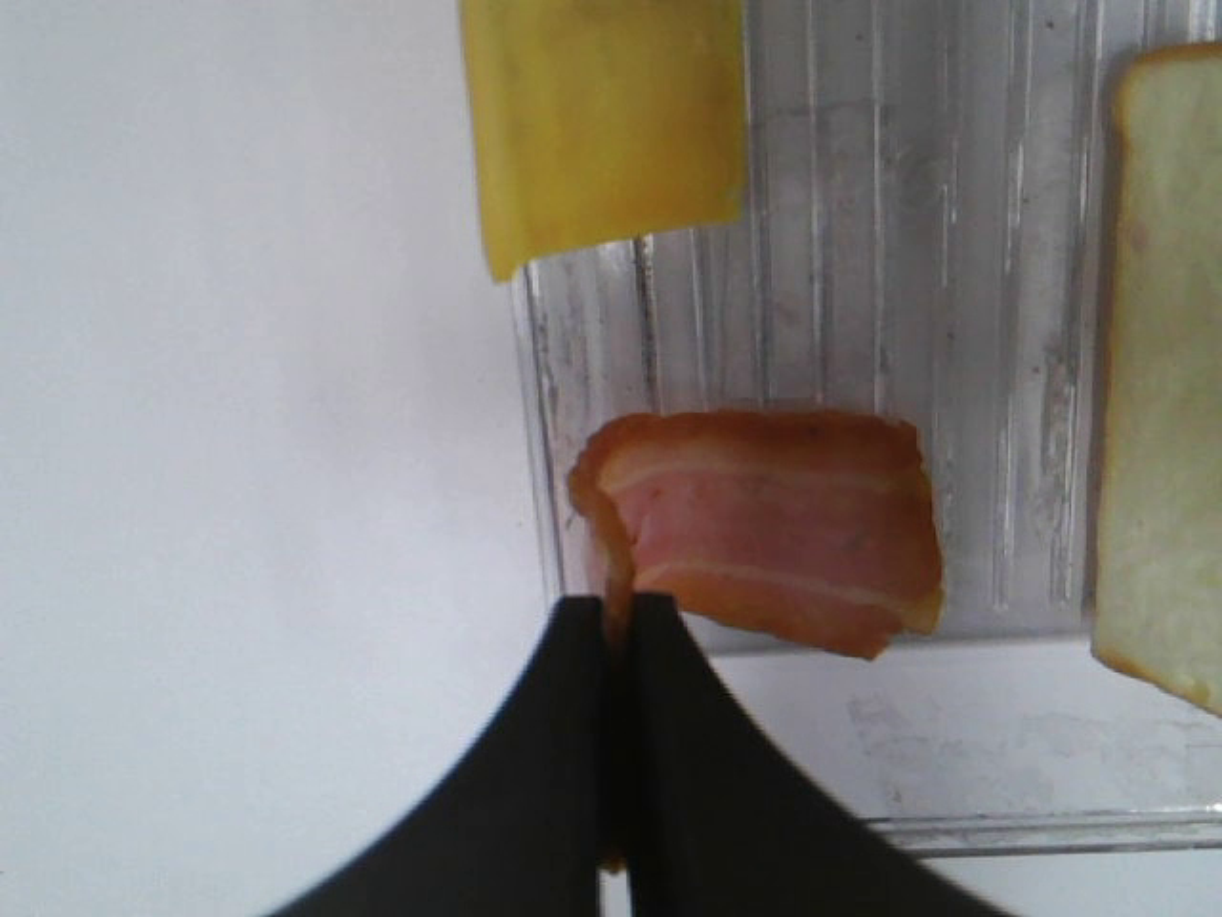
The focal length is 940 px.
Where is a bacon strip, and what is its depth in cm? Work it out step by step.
Location: (783, 524)
Endpoints: (756, 415), (756, 629)
Span in pixels = 629 - 415 = 214 px
Physical span ≈ 4.3 cm
Depth = focal length * physical span / span in pixels = 940 * 4.3 / 214 = 18.9 cm
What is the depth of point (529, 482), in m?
0.186
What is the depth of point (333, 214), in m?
0.174
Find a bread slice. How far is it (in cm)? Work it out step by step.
Location: (1159, 505)
Endpoints: (1158, 52), (1158, 684)
Span in pixels = 684 - 52 = 632 px
Physical span ≈ 10.6 cm
Depth = focal length * physical span / span in pixels = 940 * 10.6 / 632 = 15.8 cm
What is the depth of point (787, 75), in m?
0.163
